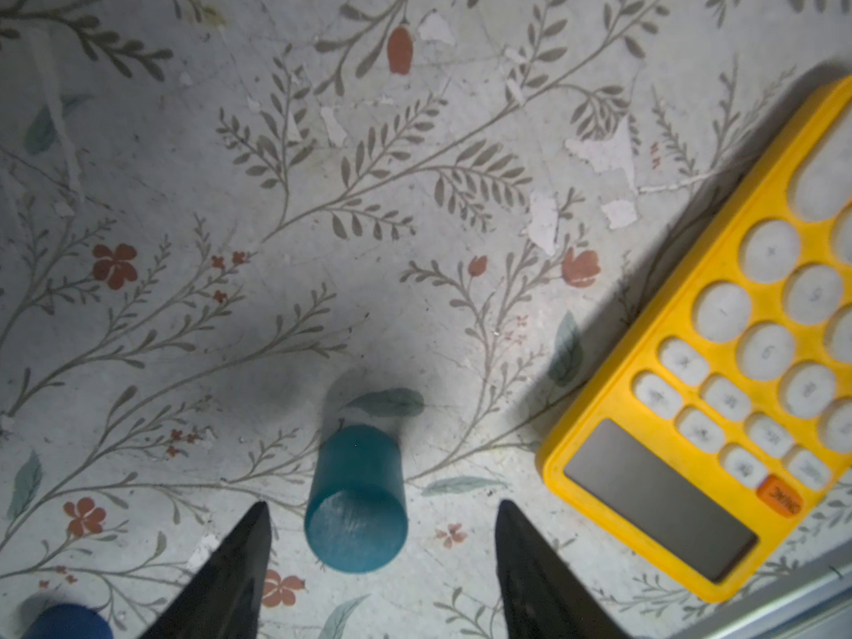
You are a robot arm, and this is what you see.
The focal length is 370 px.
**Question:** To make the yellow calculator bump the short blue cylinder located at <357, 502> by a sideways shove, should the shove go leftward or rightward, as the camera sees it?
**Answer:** leftward

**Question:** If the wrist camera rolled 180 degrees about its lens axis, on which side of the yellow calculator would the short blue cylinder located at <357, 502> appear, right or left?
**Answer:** right

